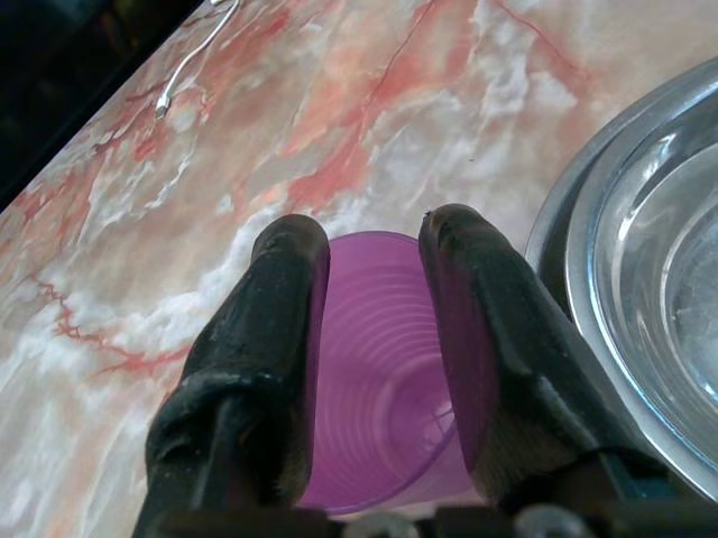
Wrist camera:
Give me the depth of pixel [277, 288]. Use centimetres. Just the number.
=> 6.9
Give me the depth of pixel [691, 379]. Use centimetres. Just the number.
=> 13.8
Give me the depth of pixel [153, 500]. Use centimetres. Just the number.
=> 6.3
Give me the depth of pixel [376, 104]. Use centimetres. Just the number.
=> 31.0
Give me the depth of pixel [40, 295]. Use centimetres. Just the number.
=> 42.5
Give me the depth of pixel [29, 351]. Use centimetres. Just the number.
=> 37.5
